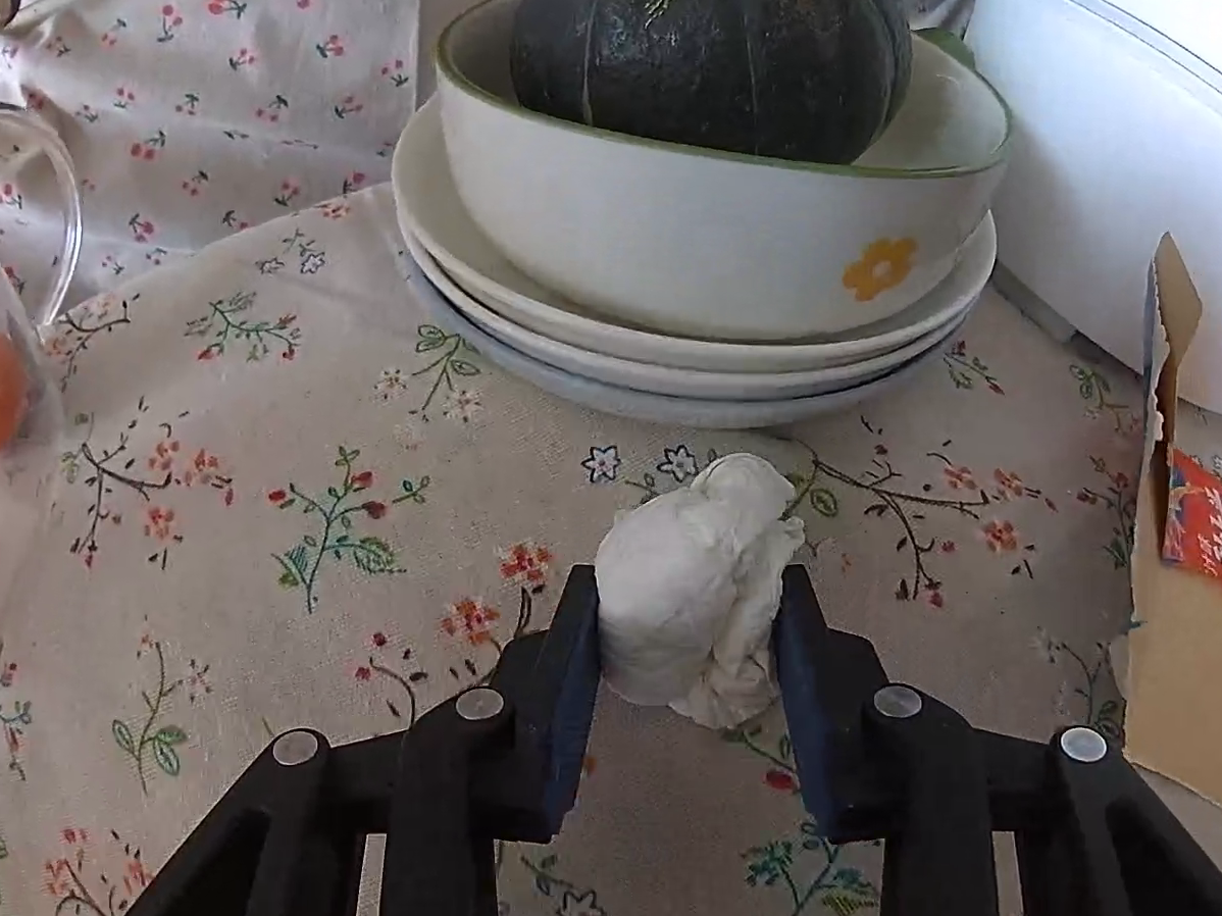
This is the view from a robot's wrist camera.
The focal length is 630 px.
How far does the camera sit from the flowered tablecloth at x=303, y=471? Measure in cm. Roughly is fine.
13

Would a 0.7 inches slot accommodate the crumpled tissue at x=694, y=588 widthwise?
No.

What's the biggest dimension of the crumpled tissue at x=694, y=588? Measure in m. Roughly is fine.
0.05

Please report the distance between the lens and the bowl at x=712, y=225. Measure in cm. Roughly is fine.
10

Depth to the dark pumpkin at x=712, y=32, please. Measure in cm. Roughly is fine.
10

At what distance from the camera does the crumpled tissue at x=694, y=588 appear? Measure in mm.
101

